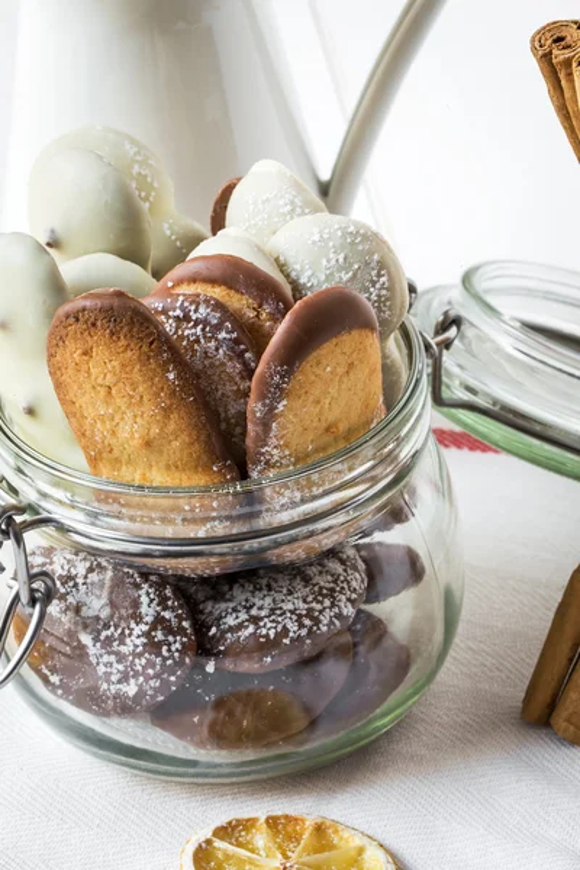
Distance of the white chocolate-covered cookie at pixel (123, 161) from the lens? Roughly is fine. Roughly 40cm.
